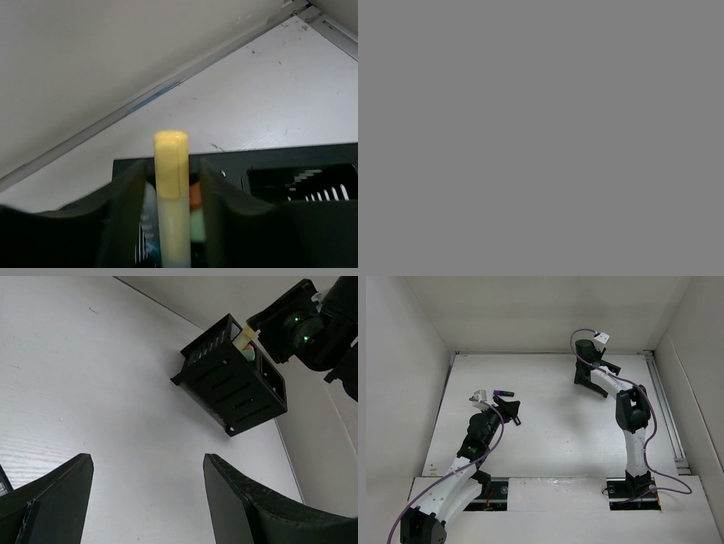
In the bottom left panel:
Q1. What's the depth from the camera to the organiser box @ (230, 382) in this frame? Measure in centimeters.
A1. ~54.5 centimetres

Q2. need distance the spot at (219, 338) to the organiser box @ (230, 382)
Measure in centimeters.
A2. ~8.2 centimetres

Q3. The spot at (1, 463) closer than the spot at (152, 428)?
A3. yes

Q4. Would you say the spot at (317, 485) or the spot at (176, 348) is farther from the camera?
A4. the spot at (317, 485)

